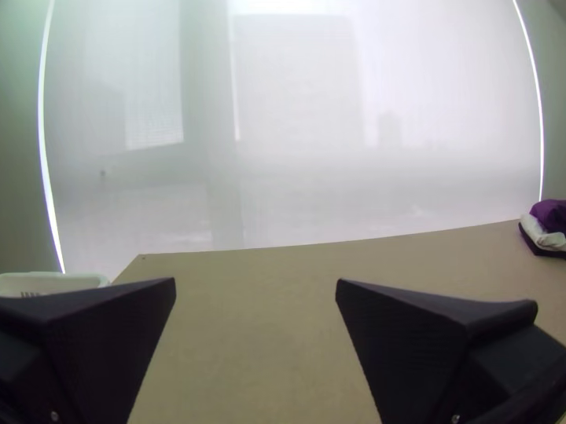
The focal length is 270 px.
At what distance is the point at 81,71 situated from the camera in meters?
0.52

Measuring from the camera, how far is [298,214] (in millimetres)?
685

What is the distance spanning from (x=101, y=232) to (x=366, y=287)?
76.6 centimetres

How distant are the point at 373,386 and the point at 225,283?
1.028 feet

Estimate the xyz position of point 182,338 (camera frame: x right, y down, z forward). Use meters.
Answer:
(-0.104, 0.135, 0.251)

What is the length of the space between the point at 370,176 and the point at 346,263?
1.133 feet

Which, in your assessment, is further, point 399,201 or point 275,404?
point 399,201

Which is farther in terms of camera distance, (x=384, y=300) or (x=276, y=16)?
(x=276, y=16)

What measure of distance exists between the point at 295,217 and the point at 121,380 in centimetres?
63.4

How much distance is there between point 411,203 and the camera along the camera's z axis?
0.72 meters

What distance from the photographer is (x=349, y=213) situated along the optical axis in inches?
27.59

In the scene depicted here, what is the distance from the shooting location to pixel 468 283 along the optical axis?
0.32 meters

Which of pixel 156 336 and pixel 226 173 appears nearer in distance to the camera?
pixel 156 336

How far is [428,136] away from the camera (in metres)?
0.68

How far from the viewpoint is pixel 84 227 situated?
0.63 metres

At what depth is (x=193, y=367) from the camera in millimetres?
211

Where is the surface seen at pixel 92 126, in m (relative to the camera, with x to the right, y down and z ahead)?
(-0.499, -0.235, 0.565)

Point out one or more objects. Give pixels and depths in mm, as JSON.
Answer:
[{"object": "blind", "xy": [289, 117], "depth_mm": 625}]
